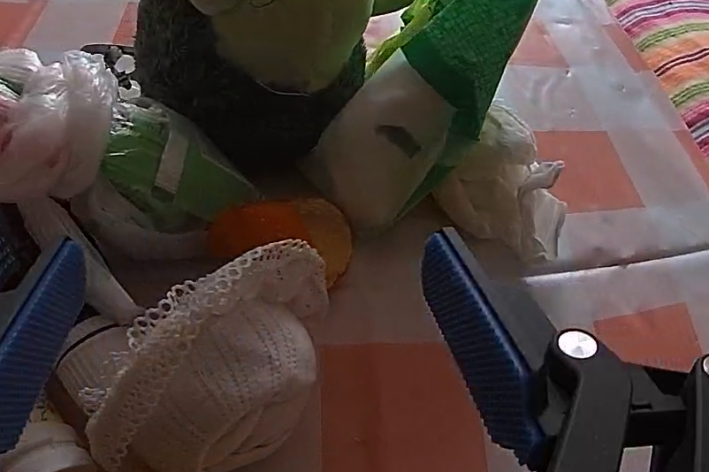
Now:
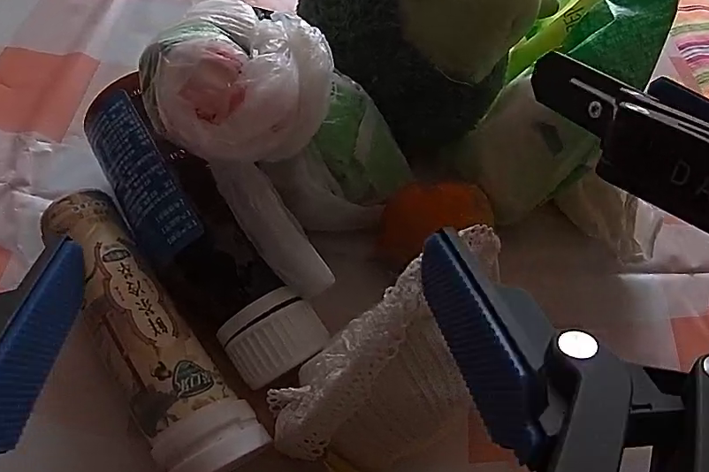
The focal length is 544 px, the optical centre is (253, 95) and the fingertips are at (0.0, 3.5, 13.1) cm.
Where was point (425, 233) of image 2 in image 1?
[240, 253]
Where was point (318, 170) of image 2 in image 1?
[113, 201]
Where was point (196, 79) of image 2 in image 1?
out of view
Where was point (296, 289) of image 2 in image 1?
[109, 316]
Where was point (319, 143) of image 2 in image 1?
[110, 175]
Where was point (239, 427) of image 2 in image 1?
[50, 447]
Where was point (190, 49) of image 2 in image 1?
out of view
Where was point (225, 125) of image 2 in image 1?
out of view
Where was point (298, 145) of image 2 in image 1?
[84, 179]
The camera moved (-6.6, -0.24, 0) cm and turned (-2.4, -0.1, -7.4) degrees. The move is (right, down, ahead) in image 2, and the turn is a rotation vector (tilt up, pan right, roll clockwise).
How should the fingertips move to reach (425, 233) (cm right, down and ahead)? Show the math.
Match in image 1: (240, 253)
Lens distortion: small
Without the rotation = (240, 253) rotated by (2.4, 0.1, 7.4) degrees = (223, 226)
Parallax in x = 223 - 425 = -202 px
Pixels from centre = 223 - 253 = -30 px
Depth = (focal length * move right - pixels from centre * move ahead) / parallax = (544 * (-6.6) - (-30) * 0) / (-202) = (-3590.4 - 0) / (-202) = -3590.4 / (-202) = 17.8 cm
Right of the camera ≈ 6.0 cm
Down from the camera ≈ 4.8 cm
Offset = (right, down, depth) - fingertips = (6.0, 4.8, 17.8) - (0.0, 3.5, 13.1) = (6.0, 1.3, 4.7) cm
Would the fingertips close on that exact spot? no
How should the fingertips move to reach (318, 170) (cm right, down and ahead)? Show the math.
Match in image 1: (113, 201)
Lens distortion: small
Without the rotation = (113, 201) rotated by (2.4, 0.1, 7.4) degrees = (104, 159)
Parallax in x = 104 - 318 = -214 px
Pixels from centre = 104 - 253 = -149 px
Depth = (focal length * move right - pixels from centre * move ahead) / parallax = (544 * (-6.6) - (-149) * 0) / (-214) = (-3590.4 - 0) / (-214) = -3590.4 / (-214) = 16.8 cm
Right of the camera = (x - centre x) * depth / focal length = (318 - 253) * 16.8 / 544 = 2.0 cm
Down from the camera = (y - centre y) * depth / focal length = (170 - 95) * 16.8 / 544 = 2.3 cm
Offset = (right, down, depth) - fingertips = (2.0, 2.3, 16.8) - (0.0, 3.5, 13.1) = (2.0, -1.2, 3.7) cm
Would the fingertips close on that exact spot? no
